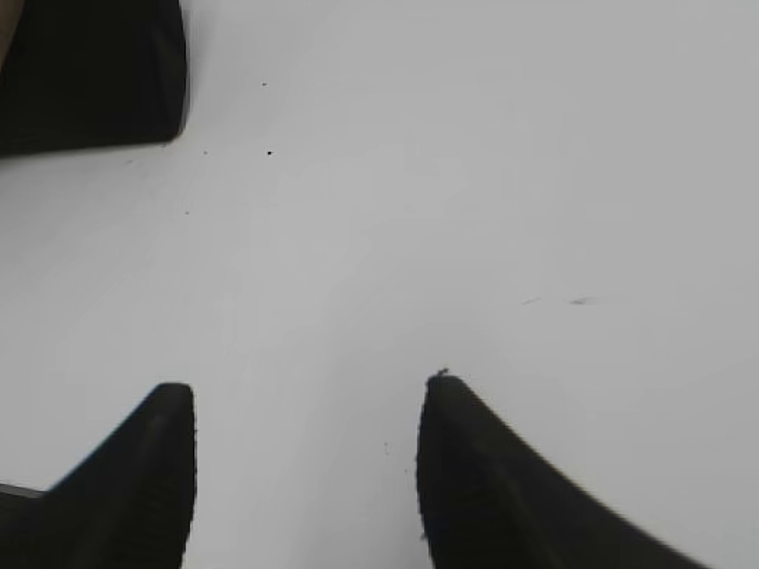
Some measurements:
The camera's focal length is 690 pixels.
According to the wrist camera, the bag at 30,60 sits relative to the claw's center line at 28 millimetres up.
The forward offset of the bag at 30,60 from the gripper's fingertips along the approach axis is 318 millimetres.
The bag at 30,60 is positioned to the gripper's left.
